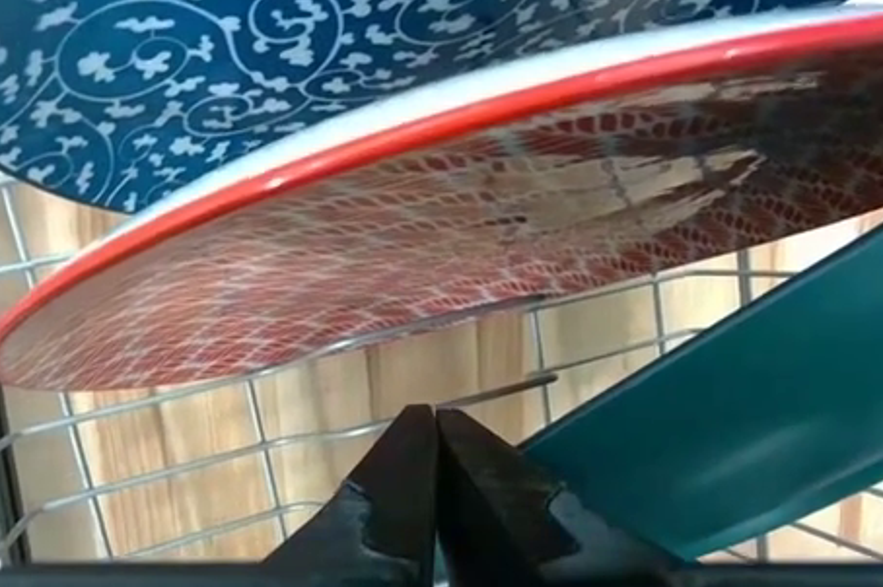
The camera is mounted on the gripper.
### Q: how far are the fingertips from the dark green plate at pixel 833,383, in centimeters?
I estimate 6.0 centimeters.

